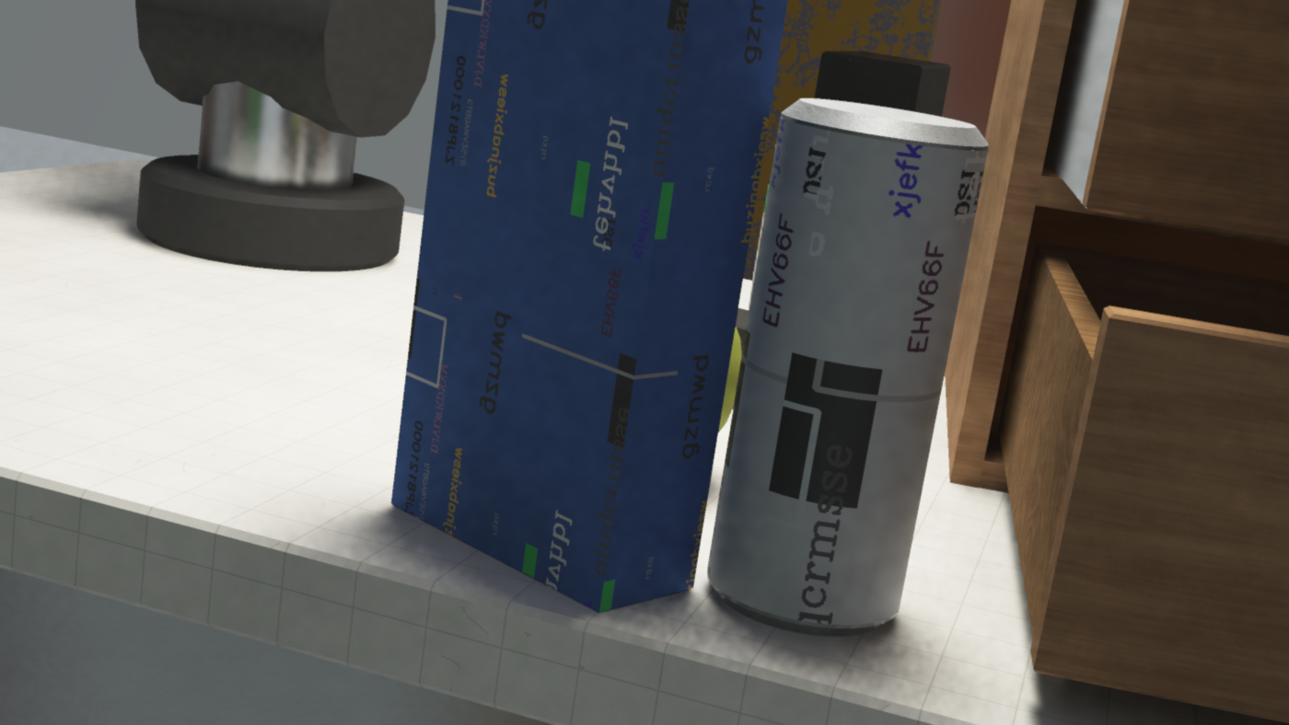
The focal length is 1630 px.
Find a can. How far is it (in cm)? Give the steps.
Location: (843, 363)
Endpoints: (800, 632), (888, 107)
Size in pixels = sqrt((888 - 800)**2 + (632 - 107)**2) = 532 px
True size ~ 13.5 cm
Depth = focal length * true size / size in pixels = 1630 * 13.5 / 532 = 41.4 cm
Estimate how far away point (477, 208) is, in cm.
43.6
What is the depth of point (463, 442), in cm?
44.7
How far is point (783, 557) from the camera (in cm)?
41.5
